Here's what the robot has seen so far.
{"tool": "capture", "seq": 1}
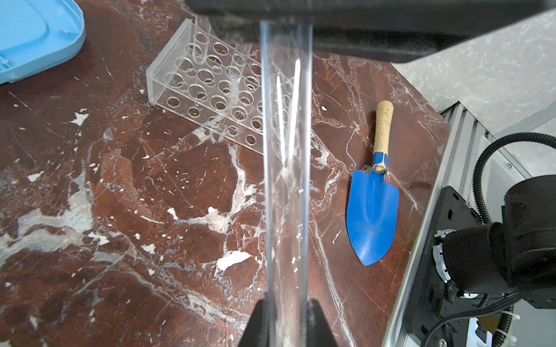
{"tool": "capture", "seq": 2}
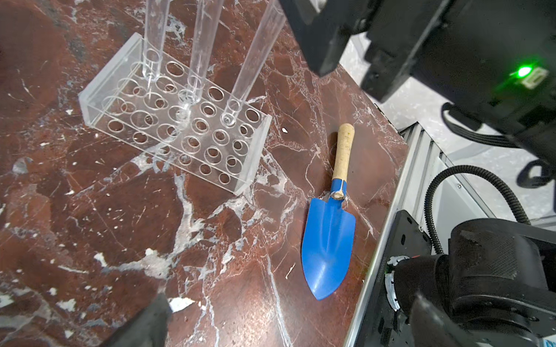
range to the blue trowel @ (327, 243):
0.267 m.
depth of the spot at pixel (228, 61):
0.299 m.
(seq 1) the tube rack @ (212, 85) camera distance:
0.257 m.
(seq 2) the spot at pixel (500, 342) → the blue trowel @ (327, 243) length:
0.154 m.
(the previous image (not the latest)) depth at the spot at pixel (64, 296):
0.160 m.
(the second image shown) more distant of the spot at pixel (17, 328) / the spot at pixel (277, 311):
The spot at pixel (277, 311).
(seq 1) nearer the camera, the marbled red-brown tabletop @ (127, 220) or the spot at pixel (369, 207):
The marbled red-brown tabletop @ (127, 220).
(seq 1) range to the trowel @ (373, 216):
0.268 m.
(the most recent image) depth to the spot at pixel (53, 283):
0.163 m.
